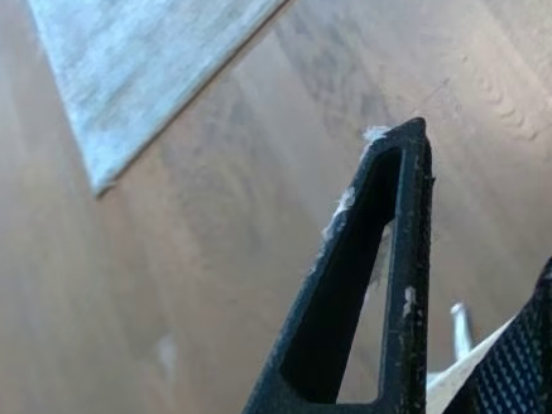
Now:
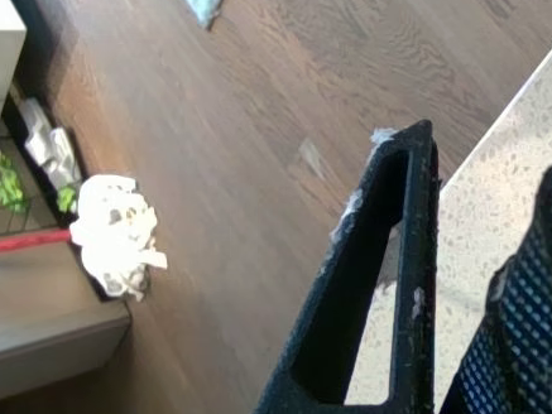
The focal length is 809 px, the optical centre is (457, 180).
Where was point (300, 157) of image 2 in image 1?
[154, 353]
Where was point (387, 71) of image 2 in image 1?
[274, 284]
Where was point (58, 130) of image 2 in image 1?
out of view
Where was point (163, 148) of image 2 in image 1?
[5, 308]
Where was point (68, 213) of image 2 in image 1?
out of view
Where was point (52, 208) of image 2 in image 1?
out of view
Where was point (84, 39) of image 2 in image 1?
out of view
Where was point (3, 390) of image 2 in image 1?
out of view
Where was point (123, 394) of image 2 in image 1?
out of view
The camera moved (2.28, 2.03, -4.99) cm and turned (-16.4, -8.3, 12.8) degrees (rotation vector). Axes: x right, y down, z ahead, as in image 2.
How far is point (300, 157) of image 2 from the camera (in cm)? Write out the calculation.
In image 1: (154, 353)
Lens distortion: small
With the camera's turn undone = (154, 353) rotated by (16.4, 8.3, -12.8) degrees = (305, 164)
Parallax in y = 164 - 157 = 7 px, too small to triangulate
Estimated depth ~ 189.4 cm
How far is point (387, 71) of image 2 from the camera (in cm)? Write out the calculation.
In image 1: (274, 284)
Lens distortion: small
With the camera's turn undone = (274, 284) rotated by (16.4, 8.3, -12.8) degrees = (395, 77)
Parallax in x = 395 - 387 = 8 px, too small to triangulate
Estimated depth ~ 168.3 cm
